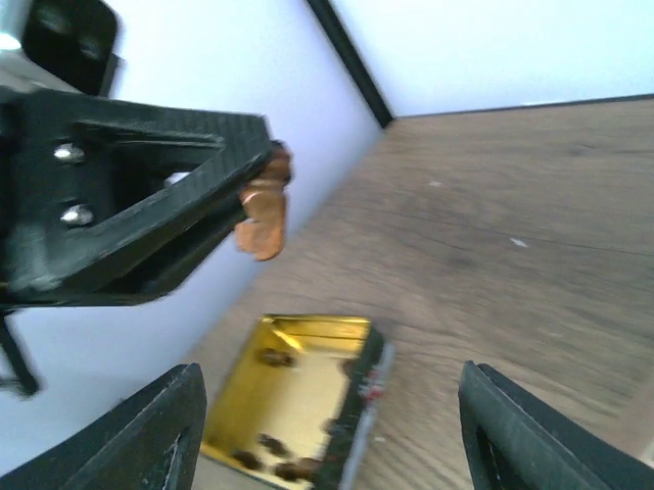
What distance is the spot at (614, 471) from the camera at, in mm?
51 mm
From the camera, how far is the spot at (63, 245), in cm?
11.8 cm
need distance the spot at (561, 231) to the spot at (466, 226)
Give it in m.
0.107 m
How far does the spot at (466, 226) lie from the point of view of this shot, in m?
0.486 m
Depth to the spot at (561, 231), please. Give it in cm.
40.6 cm
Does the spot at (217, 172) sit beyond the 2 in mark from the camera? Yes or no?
Yes
